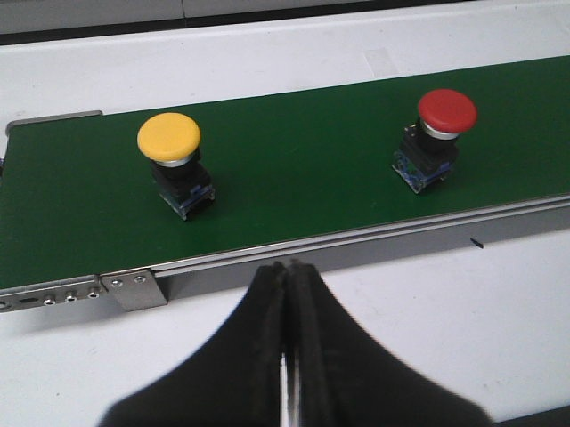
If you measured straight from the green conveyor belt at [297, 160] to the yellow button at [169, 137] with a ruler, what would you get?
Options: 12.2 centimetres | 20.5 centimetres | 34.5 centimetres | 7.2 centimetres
12.2 centimetres
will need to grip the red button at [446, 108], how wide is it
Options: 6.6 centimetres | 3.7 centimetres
3.7 centimetres
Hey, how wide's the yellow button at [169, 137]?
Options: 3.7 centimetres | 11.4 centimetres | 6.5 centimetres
3.7 centimetres
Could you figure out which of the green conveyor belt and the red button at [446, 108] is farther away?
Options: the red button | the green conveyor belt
the green conveyor belt
